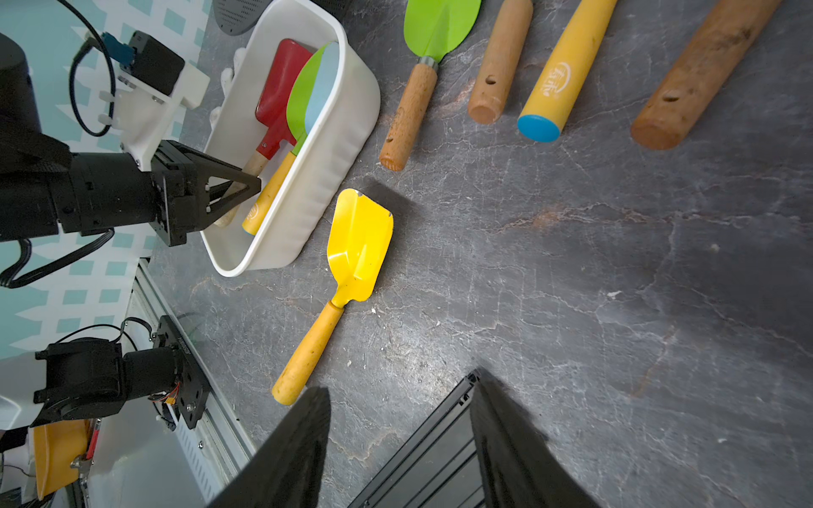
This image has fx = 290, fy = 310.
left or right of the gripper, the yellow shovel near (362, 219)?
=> left
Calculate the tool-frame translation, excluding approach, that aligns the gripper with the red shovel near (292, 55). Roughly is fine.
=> left: 5 inches, up: 5 inches
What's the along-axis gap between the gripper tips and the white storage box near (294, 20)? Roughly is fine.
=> about 11 inches
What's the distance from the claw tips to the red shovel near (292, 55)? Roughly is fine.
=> about 13 inches
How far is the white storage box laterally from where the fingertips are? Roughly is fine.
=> left: 4 inches
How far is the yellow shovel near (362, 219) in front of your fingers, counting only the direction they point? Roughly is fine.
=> about 7 inches
